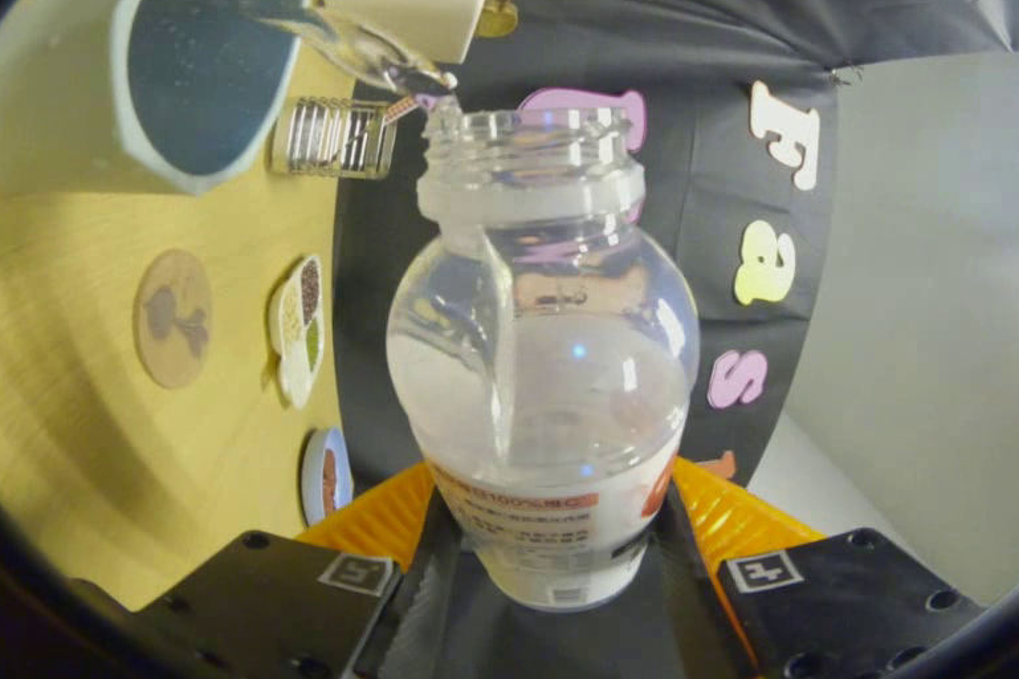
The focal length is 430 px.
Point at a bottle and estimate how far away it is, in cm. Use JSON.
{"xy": [541, 328], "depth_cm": 7.4}
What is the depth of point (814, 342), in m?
1.54
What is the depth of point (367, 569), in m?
0.06
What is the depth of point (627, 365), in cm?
7.7
